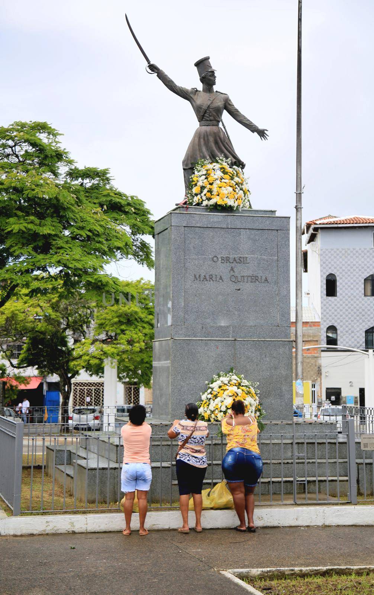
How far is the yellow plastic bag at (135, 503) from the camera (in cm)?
965.6
